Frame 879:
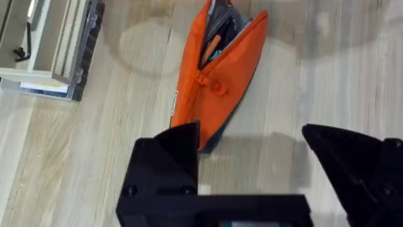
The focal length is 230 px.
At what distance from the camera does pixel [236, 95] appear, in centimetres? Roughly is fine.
34 centimetres

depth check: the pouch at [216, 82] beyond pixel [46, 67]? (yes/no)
No

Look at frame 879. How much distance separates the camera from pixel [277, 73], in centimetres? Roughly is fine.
37 centimetres

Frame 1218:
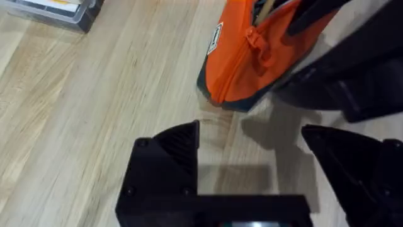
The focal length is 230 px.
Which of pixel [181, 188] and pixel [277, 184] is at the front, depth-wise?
Pixel [181, 188]

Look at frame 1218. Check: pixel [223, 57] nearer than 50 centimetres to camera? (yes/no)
Yes

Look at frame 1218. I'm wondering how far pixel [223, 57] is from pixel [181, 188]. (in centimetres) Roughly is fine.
14 centimetres

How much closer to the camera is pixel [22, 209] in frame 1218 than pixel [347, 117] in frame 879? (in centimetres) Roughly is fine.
8 centimetres

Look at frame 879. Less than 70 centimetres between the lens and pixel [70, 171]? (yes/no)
Yes

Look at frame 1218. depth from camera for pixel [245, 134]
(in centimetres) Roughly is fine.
29 centimetres

